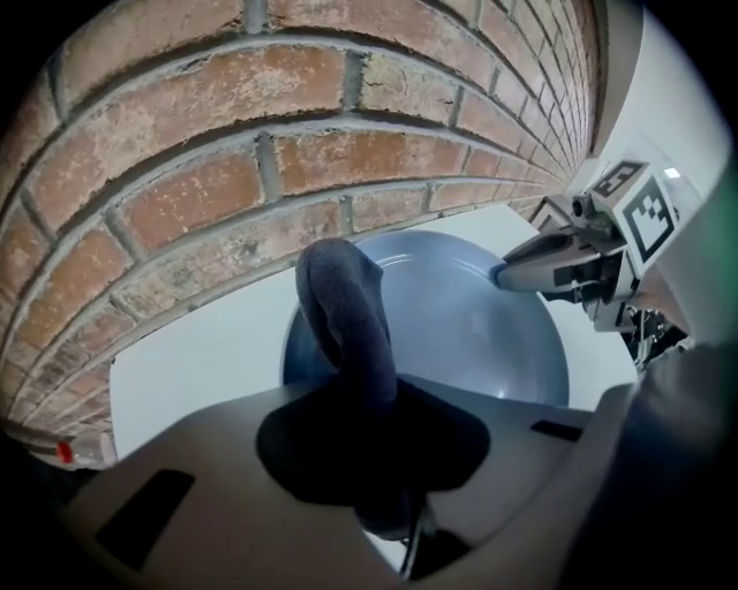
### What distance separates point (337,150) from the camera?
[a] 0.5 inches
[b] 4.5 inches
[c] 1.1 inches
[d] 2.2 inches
b

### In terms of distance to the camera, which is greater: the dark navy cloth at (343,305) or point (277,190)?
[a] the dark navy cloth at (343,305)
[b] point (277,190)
b

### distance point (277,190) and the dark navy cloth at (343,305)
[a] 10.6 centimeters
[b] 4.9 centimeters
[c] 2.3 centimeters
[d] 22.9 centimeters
a

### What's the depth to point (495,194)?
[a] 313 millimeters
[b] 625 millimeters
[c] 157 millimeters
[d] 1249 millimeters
a

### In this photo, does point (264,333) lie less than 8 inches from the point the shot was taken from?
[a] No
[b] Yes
b

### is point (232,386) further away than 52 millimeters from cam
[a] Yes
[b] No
a

